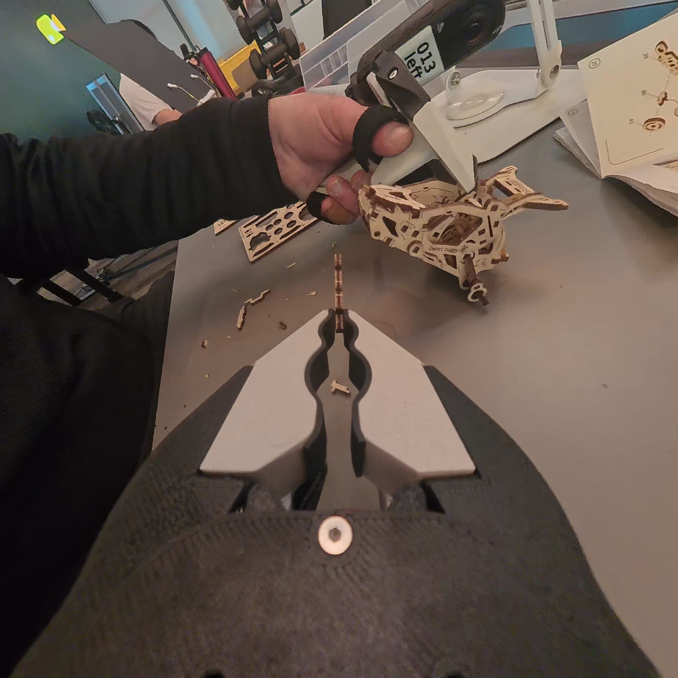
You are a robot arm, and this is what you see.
distant one of the open instruction booklet seen at 631,121, point 676,3 - Point 676,3
depth gap the flat punched-out plywood sheet seen at 271,231 vs the small loose chip seen at 339,387 - 7.5 inches
the grey table seen at 550,385/point 468,274 closer to camera - The grey table seen at 550,385
the open instruction booklet seen at 631,121–the grey table seen at 550,385 distance - 8.3 inches
point 41,561 camera range - 7.6 inches
point 311,442 z distance from camera - 2.8 inches
camera depth of point 119,471 - 9.5 inches
point 279,386 depth value - 3.4 inches
